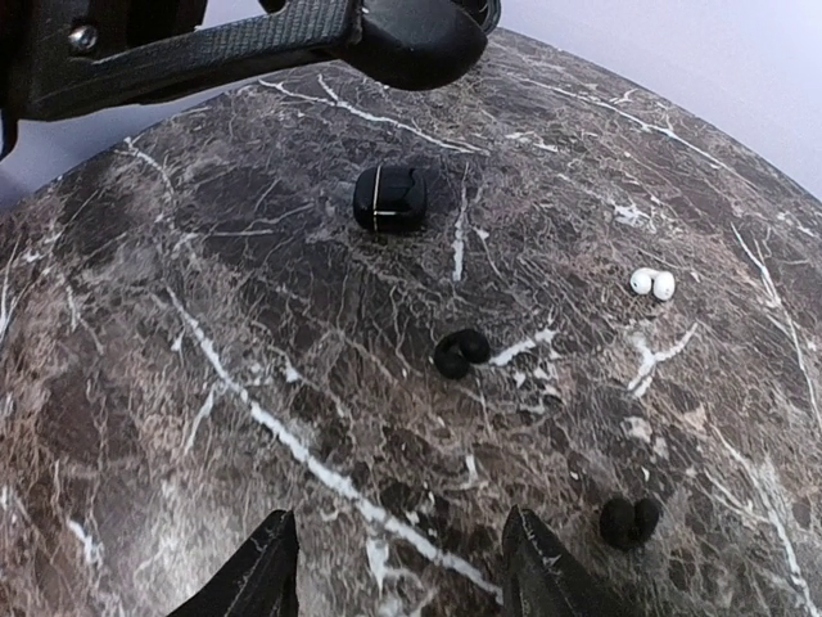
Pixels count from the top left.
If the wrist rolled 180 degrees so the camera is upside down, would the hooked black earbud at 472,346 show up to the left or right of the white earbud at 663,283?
right
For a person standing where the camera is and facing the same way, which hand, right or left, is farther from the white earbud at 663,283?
left
